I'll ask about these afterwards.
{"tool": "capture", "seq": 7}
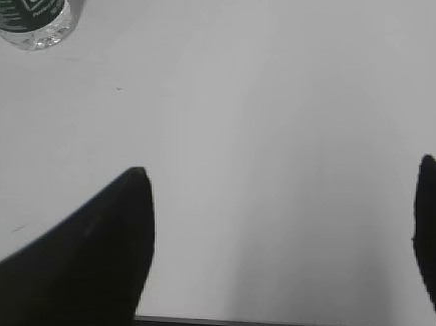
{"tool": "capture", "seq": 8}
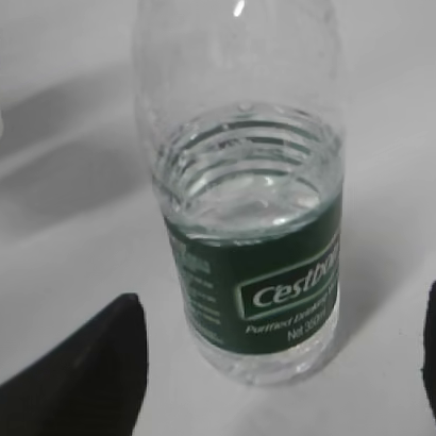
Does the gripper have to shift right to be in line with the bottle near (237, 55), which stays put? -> no
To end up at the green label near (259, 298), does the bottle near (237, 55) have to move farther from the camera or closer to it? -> closer
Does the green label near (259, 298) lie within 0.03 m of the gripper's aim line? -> yes
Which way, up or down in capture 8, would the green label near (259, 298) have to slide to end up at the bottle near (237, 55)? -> up
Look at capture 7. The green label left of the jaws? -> yes
